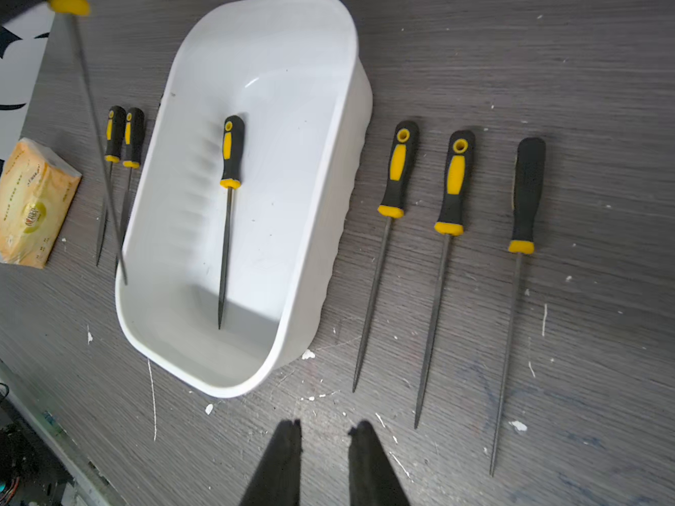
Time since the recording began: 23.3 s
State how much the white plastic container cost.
Can't tell from the photo.
How much further along its pointing direction must the tool tip go to reach the level of the white storage box at column 349, row 33?
Around 6.6 inches
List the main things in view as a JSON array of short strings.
["white plastic container", "thin metal tools with black and yellow handles", "orange and white soft packet", "grey wood-grain tabletop", "dark gripper fingers"]
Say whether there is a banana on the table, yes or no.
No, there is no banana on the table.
In the tool frame, what is the left/right and up/down move toward the white storage box at column 349, row 33?
Right by 0.4 inches; up by 3.9 inches
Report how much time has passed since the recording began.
23.3 s
